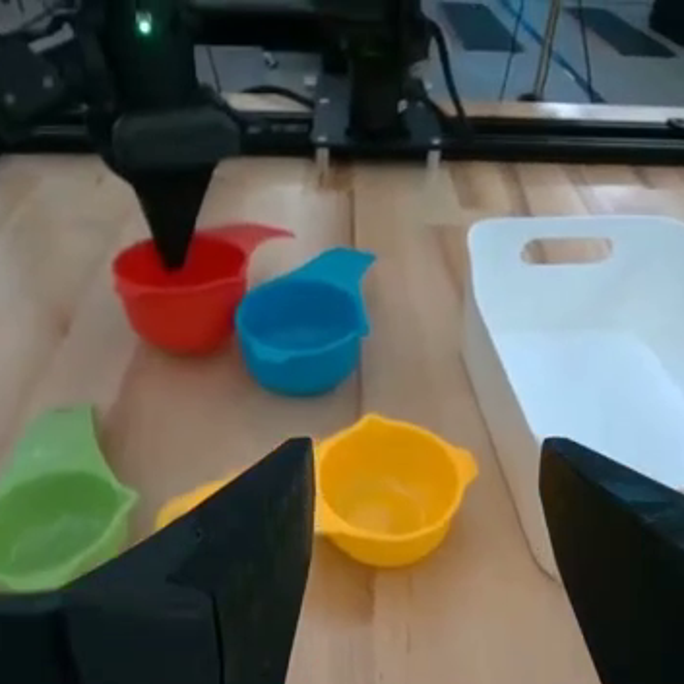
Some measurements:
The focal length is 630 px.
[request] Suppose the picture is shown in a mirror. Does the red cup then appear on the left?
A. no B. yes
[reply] A.
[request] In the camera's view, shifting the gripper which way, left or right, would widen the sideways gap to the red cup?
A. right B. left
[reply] A.
